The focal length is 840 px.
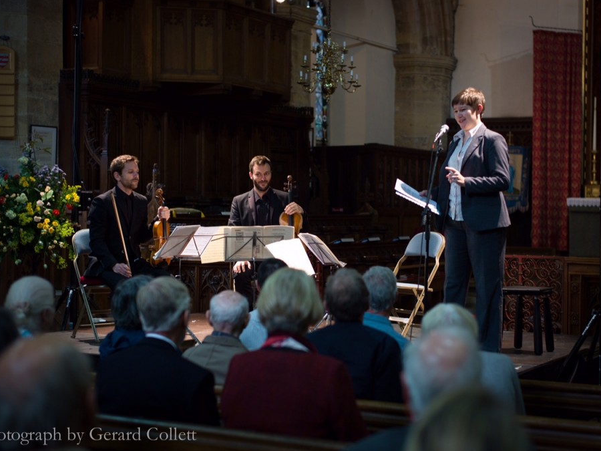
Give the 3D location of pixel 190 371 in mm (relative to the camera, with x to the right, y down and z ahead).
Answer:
(-368, 488, 2832)

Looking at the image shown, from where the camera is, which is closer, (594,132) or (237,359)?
(237,359)

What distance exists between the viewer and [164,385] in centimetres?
283

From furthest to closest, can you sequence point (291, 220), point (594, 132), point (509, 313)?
point (594, 132)
point (509, 313)
point (291, 220)

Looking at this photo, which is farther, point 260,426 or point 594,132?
point 594,132

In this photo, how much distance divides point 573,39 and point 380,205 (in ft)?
16.0

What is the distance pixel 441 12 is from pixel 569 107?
12.2 feet

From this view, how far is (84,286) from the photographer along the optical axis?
6.59 meters

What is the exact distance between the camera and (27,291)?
3.36 meters

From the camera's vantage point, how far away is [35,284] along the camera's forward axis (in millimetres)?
3388

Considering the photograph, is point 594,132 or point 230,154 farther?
point 230,154

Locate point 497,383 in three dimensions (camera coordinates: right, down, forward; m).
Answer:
(0.76, 0.61, 3.25)

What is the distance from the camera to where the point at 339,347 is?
3.31 meters

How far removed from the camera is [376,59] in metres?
17.8

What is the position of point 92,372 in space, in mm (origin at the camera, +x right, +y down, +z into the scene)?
(-846, 598, 3440)

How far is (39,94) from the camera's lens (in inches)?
435

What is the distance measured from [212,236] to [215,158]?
7.52 meters

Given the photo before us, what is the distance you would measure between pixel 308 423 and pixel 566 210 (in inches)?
539

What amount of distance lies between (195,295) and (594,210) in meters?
4.88

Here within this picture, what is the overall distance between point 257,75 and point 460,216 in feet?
26.3

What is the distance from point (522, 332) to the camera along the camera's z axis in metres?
7.15

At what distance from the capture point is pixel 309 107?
14.8 meters

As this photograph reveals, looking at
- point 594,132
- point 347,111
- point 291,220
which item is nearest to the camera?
point 291,220
